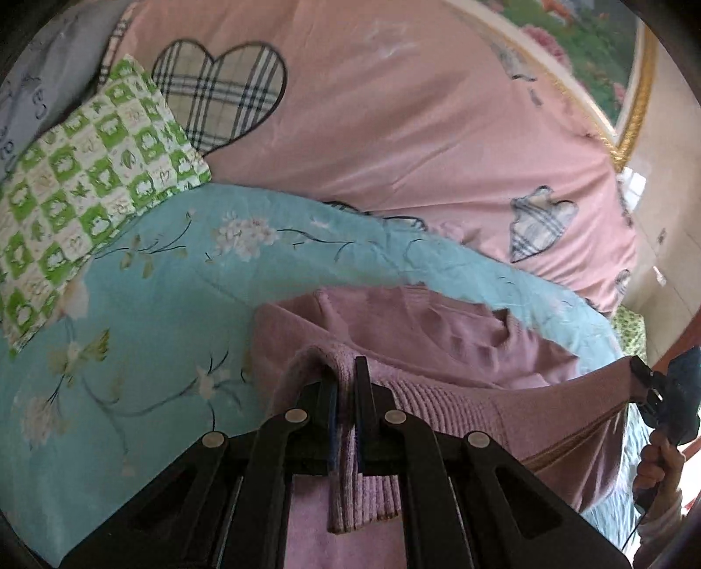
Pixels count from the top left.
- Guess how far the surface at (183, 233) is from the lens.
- Approximately 27.2 centimeters.
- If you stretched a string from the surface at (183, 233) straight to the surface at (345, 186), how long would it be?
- Roughly 23.5 centimeters in a straight line.
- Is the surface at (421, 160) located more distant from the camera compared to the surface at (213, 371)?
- yes
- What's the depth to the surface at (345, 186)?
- That's 37.8 centimeters.
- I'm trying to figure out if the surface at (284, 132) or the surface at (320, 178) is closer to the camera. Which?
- The surface at (284, 132) is in front.
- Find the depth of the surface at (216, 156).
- Close to 33.5 centimeters.
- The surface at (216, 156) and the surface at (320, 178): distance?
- The distance is about 16.4 centimeters.
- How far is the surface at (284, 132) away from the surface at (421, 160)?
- About 20.1 centimeters apart.
